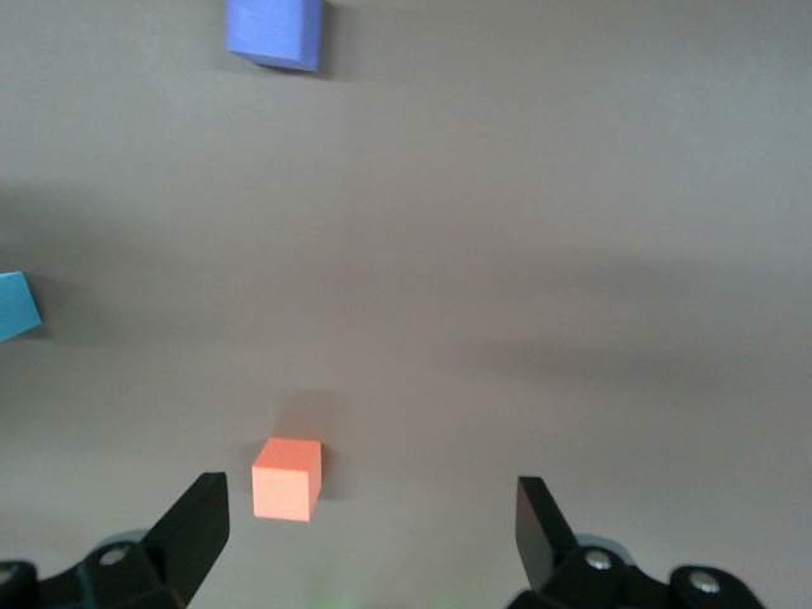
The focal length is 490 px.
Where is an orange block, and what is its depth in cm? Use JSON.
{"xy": [288, 480], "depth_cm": 51.3}
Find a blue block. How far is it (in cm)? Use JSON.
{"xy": [17, 306], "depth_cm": 50.7}
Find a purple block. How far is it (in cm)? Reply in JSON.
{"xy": [275, 32], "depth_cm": 38.5}
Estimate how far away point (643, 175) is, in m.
0.458
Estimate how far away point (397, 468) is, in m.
0.568
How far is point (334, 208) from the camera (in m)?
0.482
